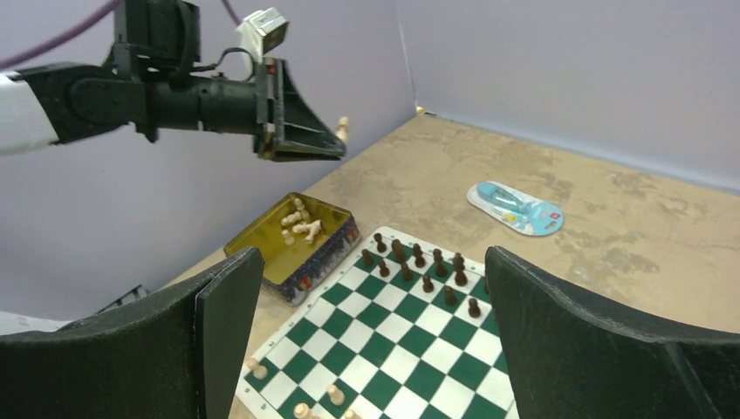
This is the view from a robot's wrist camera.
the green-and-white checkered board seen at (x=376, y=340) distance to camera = 19.4 inches
